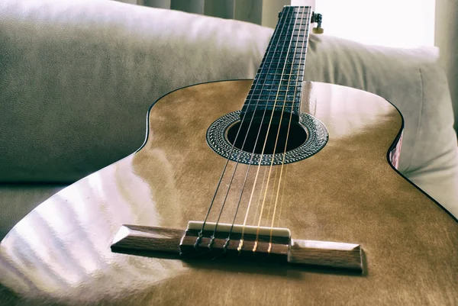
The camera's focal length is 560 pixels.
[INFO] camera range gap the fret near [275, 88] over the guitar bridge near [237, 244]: 23.2 centimetres
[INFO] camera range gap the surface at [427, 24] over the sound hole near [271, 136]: 41.1 centimetres
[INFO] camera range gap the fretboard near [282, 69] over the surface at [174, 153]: 14.6 centimetres
